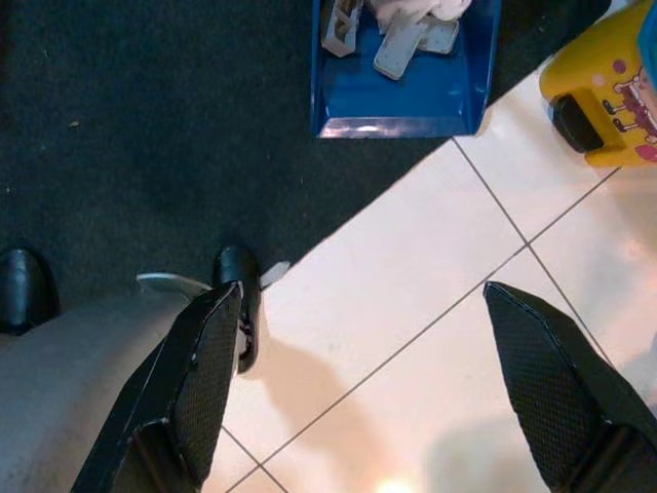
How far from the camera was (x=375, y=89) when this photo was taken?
632 mm

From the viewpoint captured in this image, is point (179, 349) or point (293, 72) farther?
point (293, 72)

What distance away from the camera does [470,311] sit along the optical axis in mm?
695

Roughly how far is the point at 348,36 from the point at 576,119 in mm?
380

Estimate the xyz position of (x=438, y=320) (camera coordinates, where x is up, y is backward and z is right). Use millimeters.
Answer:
(-133, -690, 187)

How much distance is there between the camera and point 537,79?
0.673 m

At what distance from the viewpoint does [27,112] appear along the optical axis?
58.5 centimetres

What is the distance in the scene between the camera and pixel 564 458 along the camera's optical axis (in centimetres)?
7.8

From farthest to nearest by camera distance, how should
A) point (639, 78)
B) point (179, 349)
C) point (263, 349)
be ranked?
point (263, 349) → point (639, 78) → point (179, 349)

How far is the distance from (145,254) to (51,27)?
345mm

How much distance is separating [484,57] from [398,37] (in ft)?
0.420

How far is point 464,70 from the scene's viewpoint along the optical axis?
641 mm

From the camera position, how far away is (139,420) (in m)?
0.066

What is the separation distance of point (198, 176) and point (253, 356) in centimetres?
29.5

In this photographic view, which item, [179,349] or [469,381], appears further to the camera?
[469,381]

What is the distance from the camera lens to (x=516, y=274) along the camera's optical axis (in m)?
0.700

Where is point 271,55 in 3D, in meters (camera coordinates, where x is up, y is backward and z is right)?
(0.279, -0.618, -0.084)
